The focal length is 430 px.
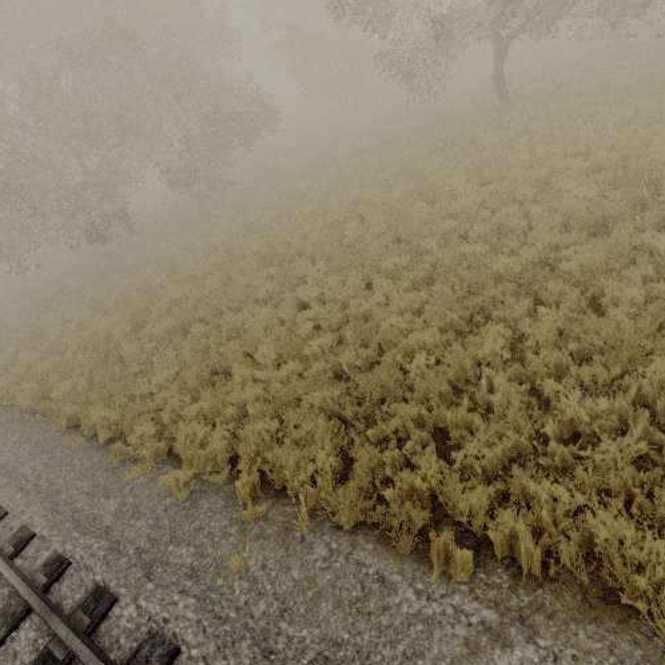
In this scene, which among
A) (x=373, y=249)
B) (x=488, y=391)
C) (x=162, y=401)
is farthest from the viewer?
(x=373, y=249)

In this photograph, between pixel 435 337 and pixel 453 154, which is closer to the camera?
pixel 435 337

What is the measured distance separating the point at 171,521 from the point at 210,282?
328 inches

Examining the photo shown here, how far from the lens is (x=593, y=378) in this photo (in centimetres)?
531

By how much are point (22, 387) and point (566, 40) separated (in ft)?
90.6

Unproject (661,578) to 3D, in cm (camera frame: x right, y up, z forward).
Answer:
(251, -186, 354)

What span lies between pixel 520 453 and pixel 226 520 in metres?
3.69

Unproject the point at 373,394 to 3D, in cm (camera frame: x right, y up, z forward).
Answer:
(57, -85, 617)

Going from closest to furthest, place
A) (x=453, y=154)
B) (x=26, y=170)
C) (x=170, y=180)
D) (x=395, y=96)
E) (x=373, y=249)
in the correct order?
(x=373, y=249), (x=453, y=154), (x=26, y=170), (x=170, y=180), (x=395, y=96)

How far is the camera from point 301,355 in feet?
26.7

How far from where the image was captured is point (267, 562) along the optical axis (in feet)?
15.9

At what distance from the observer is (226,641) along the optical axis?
4248 mm

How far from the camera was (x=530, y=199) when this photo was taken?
949 centimetres

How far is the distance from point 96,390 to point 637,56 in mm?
19182

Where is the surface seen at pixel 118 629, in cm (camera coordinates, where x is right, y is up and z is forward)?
(-229, -313, 476)

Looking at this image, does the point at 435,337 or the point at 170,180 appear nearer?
the point at 435,337

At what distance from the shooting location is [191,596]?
4.82 metres

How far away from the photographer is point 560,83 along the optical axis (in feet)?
50.3

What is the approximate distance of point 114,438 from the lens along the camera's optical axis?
862 centimetres

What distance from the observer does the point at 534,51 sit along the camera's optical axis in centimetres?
2152

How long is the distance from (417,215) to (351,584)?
8.50 metres

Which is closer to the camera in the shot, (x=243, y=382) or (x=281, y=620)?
(x=281, y=620)

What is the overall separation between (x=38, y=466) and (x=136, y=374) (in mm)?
2925
